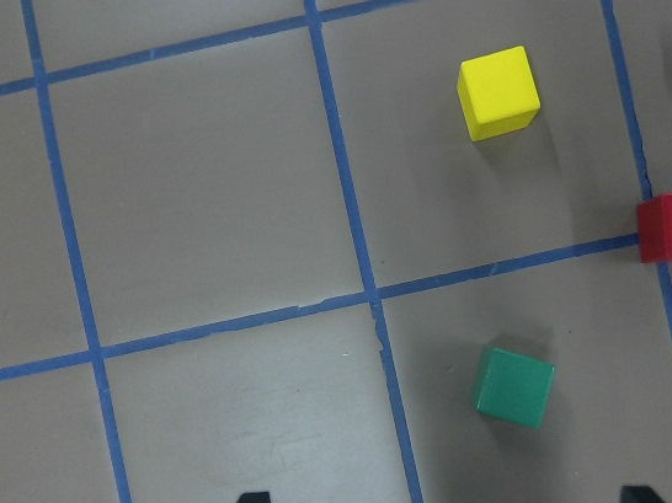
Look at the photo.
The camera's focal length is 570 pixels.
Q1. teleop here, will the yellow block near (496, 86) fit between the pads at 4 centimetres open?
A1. nope

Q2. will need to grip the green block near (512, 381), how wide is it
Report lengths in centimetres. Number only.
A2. 5.2

